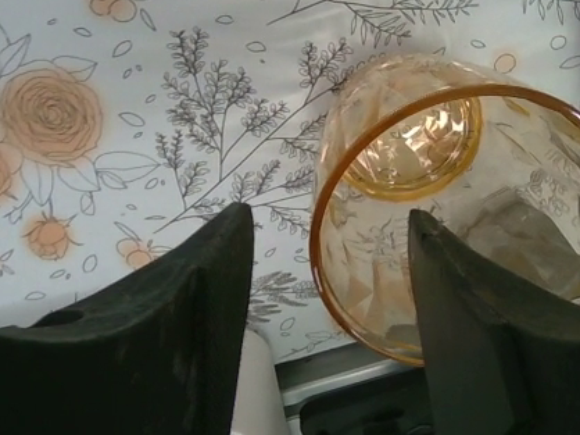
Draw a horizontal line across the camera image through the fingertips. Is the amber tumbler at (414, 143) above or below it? above
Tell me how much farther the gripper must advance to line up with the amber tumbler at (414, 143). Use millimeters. 60 mm
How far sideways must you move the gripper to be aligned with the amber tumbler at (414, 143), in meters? 0.033 m to the right
